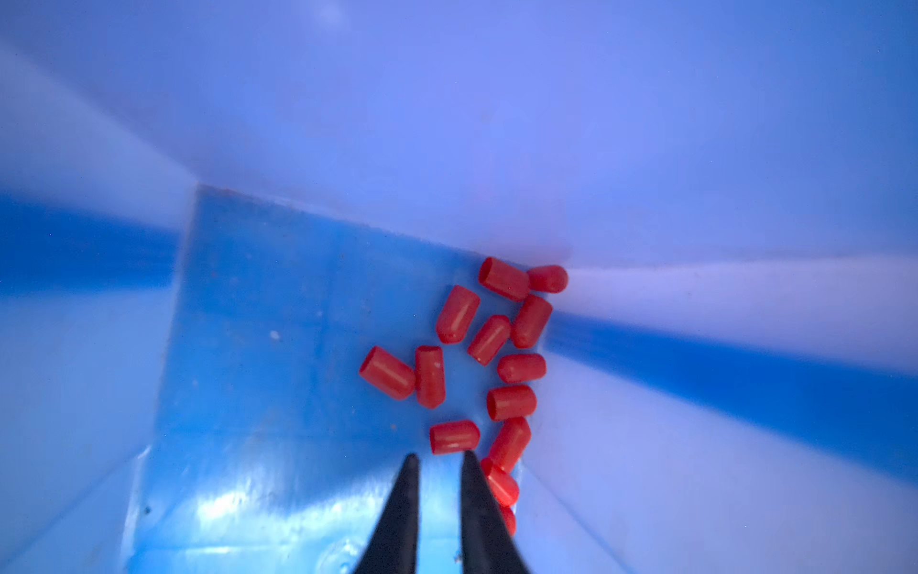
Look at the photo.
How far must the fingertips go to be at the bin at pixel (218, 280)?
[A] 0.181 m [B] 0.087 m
B
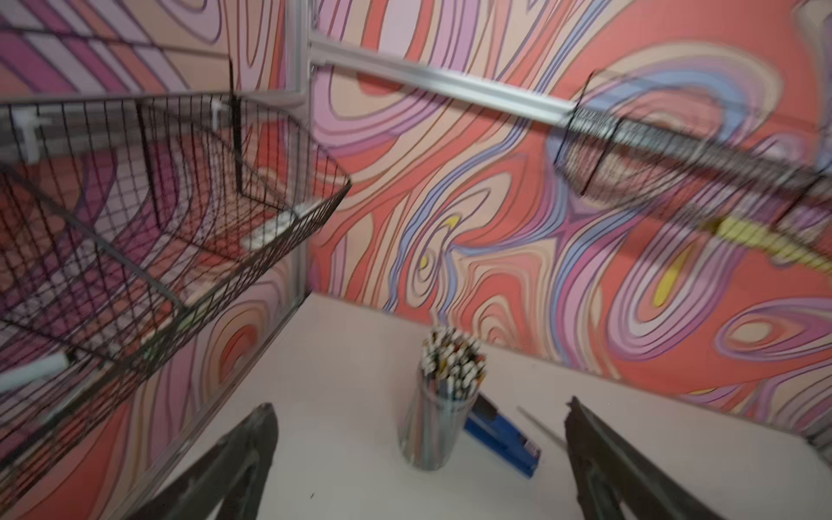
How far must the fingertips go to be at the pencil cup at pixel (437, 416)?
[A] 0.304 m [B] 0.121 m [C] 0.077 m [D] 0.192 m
A
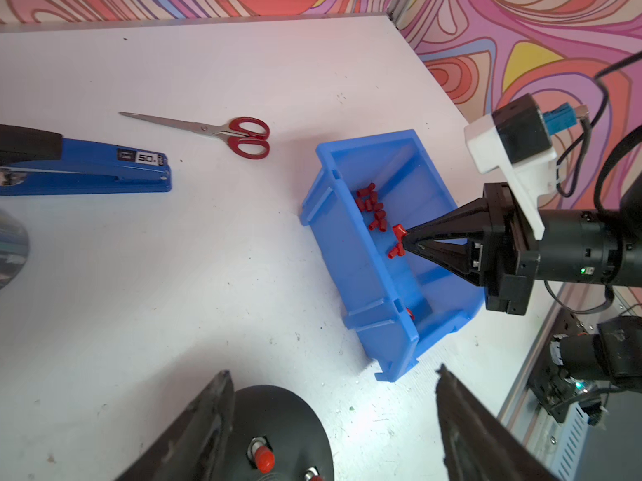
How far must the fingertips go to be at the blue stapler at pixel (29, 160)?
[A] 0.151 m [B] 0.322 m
B
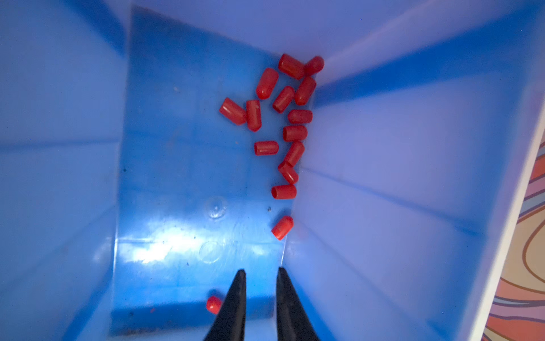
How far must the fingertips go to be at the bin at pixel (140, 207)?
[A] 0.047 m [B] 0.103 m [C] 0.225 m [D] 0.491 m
B
